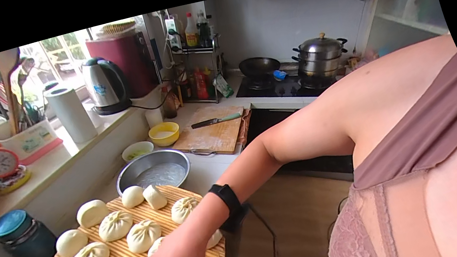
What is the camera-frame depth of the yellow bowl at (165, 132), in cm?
104.9
